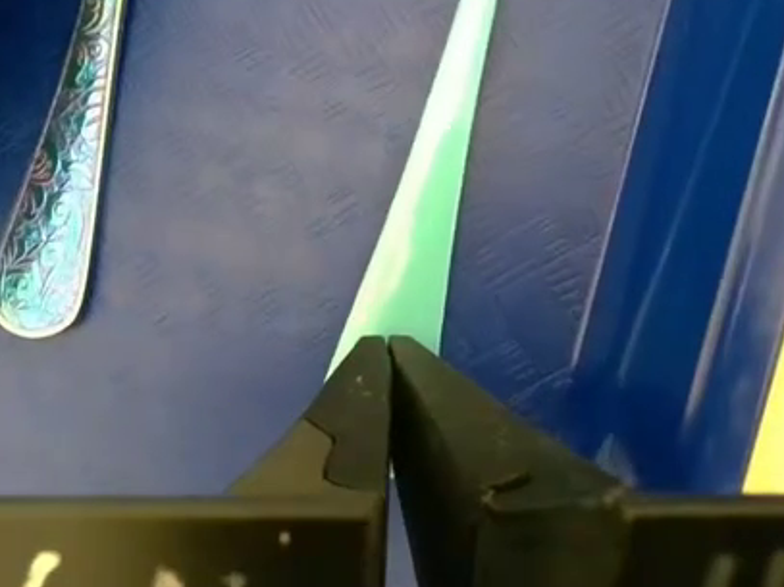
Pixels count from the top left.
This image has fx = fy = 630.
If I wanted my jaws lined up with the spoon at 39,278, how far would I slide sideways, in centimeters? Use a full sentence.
I need to move sideways to line up with the spoon at 39,278, and the move is 6.8 centimeters left.
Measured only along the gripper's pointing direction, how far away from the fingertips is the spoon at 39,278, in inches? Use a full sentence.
Only counting the approach direction, the spoon at 39,278 is forward of the fingertip plane by 0.7 inches.
